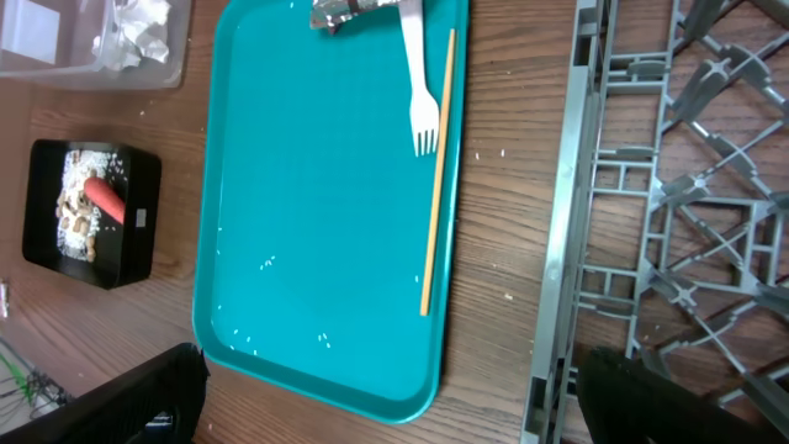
Prompt: gripper has to go right for the teal tray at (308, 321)? Answer yes or no.
Response: no

Prompt: To grab the fork, do I steer left or right? Tell me briefly.
Response: That's right.

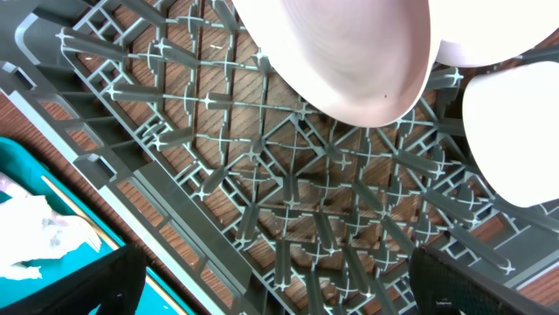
Prompt: gripper has to go right for the teal tray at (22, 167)? Answer yes or no.
Response: no

